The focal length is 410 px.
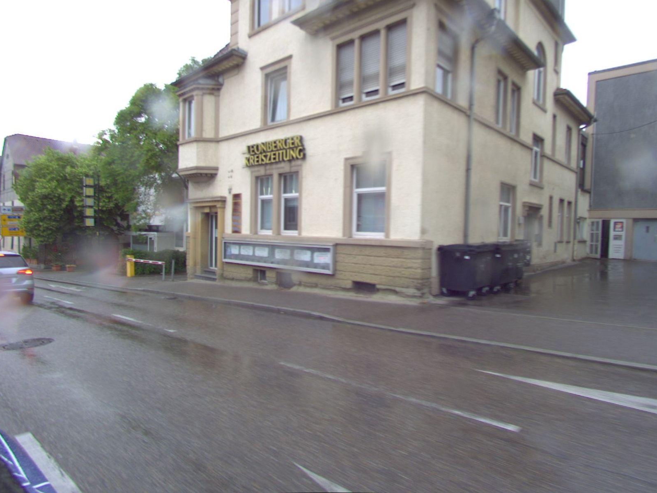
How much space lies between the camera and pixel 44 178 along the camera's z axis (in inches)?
1329

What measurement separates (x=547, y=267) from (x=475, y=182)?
25.1 feet

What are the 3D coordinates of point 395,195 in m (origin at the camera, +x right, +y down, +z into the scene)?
(1.64, -1.22, 10.05)

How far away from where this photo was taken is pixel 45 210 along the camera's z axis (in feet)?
108

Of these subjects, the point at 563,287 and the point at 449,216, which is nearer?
the point at 449,216

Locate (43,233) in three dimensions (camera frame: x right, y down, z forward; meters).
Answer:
(-22.26, -1.00, 32.23)

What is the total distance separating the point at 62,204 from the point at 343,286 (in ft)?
96.2

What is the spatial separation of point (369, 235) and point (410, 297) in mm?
1999

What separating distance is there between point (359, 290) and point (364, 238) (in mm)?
1438

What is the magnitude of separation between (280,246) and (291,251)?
54 cm

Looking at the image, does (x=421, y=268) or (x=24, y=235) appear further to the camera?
(x=24, y=235)

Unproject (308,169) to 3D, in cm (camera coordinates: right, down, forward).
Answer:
(-60, -221, 1217)

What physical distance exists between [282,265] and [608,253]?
19048 millimetres

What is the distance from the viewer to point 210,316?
16.6 meters

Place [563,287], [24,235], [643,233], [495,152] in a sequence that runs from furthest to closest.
1. [24,235]
2. [643,233]
3. [563,287]
4. [495,152]

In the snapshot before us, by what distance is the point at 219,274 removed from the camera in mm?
15246

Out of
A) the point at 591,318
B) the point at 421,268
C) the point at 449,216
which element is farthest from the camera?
the point at 449,216

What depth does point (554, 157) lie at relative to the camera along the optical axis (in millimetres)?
17167

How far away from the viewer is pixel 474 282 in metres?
9.59

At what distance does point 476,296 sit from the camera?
9.74 meters

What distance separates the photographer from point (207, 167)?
50.8 ft

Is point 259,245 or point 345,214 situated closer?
point 345,214

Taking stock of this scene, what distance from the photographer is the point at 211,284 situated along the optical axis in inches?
586
